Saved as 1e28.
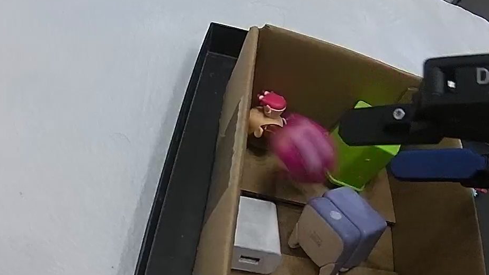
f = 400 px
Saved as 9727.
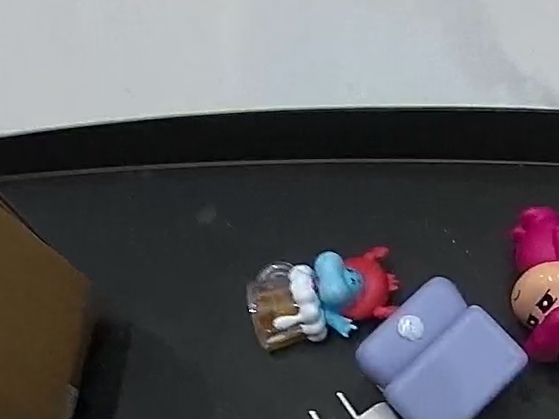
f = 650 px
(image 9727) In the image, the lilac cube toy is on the right.
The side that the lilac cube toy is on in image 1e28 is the right.
